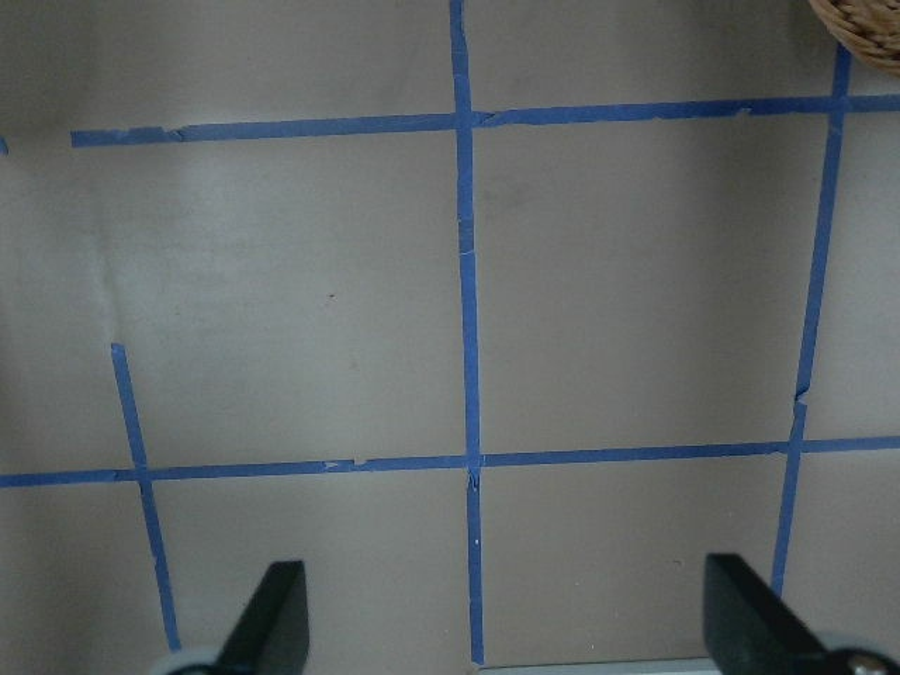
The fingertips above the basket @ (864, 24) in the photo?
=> No.
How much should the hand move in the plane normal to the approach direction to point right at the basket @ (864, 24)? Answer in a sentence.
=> Go 19.6 cm right and 19.7 cm up.
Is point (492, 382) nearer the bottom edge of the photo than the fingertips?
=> No.
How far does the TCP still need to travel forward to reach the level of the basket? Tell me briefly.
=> Looks like 19.3 cm.
